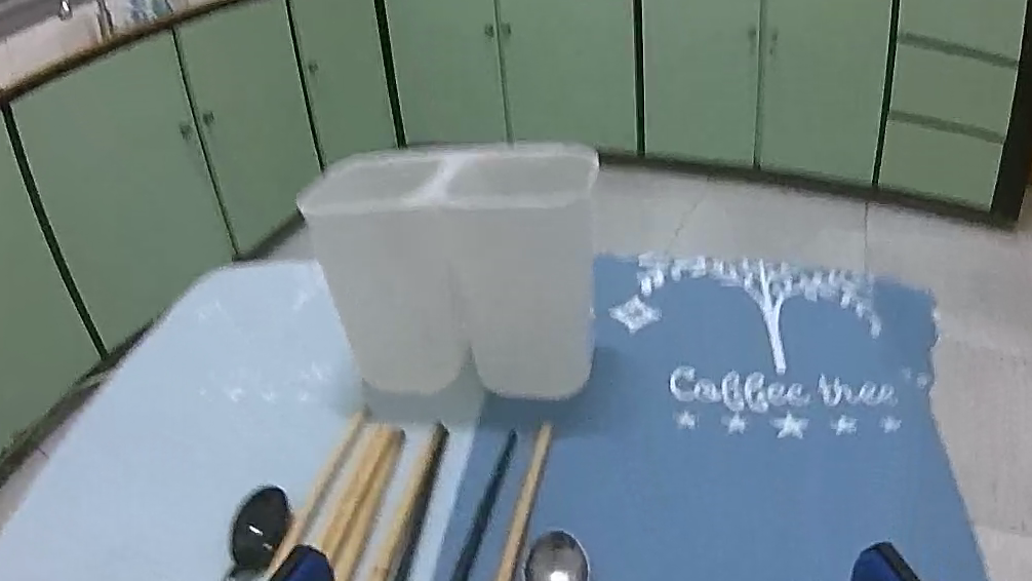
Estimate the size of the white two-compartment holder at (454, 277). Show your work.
Physical size ≈ 14.5 cm
Opposite edges: (443, 394), (449, 146)
Apparent size = √((449 - 443)² + (394 - 146)²) = 248 px
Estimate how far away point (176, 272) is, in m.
1.397
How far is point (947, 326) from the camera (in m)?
1.257
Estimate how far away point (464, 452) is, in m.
0.327
